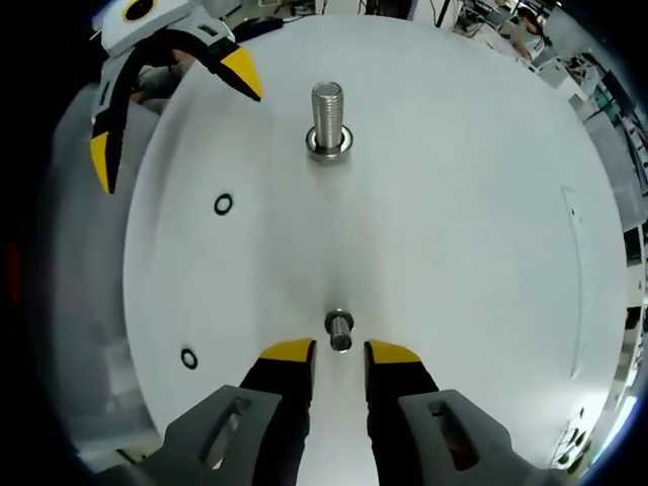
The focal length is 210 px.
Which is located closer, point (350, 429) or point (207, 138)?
point (350, 429)

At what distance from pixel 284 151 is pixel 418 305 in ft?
0.53

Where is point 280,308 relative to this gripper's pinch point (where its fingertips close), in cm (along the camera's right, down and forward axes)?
(-3.8, -2.0, 1.7)

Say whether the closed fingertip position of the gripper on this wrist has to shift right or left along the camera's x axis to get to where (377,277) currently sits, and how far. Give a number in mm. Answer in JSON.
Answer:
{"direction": "right", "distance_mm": 28}

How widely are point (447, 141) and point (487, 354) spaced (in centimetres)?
19.9

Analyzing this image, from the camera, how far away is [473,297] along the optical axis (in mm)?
140

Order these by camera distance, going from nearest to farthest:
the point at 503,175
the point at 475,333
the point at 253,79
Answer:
the point at 253,79, the point at 475,333, the point at 503,175

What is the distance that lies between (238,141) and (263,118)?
3.3 cm

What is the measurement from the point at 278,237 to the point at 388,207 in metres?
0.08

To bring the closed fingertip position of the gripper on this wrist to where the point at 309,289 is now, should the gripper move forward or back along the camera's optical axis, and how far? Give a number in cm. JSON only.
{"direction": "forward", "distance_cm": 1.9}

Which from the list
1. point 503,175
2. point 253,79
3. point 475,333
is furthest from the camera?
point 503,175

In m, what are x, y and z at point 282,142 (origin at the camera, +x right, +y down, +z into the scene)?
(-0.041, -0.092, 0.167)

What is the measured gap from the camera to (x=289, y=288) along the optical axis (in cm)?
14.5

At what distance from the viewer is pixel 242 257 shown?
0.489 ft

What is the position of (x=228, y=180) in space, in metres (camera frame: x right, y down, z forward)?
(-0.087, -0.057, 0.162)

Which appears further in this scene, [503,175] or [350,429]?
[503,175]

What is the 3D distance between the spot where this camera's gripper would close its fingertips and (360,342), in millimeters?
20

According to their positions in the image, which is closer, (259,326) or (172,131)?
(259,326)

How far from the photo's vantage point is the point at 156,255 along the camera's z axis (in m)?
0.15

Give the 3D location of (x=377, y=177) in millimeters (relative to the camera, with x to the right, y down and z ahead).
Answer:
(36, -55, 159)

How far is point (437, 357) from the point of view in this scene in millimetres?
132

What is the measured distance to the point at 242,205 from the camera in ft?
0.51

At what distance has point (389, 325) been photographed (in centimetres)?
13.9

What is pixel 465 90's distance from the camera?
0.615 ft

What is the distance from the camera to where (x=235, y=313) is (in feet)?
0.46

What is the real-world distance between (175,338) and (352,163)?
211 mm

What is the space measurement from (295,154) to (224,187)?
2.60 inches
